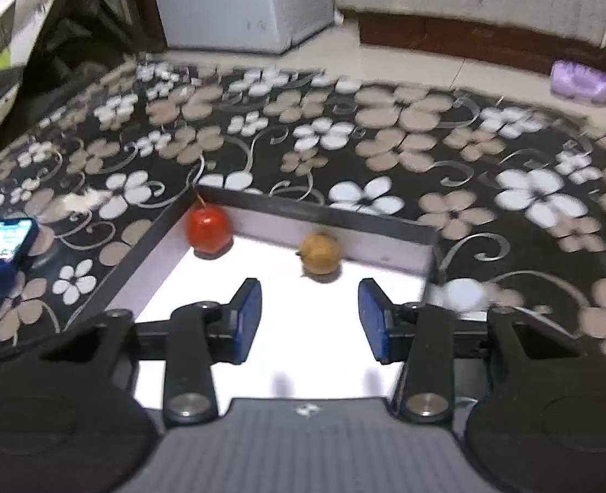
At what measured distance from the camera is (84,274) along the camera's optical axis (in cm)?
29.2

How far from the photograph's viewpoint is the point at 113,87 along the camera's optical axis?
1.858ft

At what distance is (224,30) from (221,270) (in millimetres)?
1845

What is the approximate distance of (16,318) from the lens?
0.27 metres

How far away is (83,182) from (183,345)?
0.38 metres

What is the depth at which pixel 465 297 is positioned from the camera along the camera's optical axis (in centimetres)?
23.4

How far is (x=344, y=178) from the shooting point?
1.088ft

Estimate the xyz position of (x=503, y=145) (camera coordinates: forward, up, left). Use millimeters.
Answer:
(334, 88, -185)

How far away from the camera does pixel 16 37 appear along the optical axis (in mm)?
762

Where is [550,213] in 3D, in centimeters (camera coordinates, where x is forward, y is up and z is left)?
(26.8, 1.9, -18.8)

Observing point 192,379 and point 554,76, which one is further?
point 554,76

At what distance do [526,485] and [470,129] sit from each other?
1.226 ft

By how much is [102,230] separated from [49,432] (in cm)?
31.7

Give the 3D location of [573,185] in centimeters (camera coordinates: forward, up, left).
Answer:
(28.5, 4.4, -22.8)

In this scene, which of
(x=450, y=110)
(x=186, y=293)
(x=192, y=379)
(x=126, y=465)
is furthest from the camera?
(x=450, y=110)

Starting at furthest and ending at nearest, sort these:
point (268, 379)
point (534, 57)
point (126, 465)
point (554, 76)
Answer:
point (534, 57) → point (554, 76) → point (268, 379) → point (126, 465)

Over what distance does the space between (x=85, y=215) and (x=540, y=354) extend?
0.38m

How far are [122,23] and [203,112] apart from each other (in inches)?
40.99

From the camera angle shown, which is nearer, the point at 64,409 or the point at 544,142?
the point at 64,409

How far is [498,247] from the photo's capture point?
0.26 m

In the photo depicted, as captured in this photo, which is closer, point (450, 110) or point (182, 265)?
point (182, 265)

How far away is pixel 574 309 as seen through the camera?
0.21 m

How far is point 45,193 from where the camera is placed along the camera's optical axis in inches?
14.99
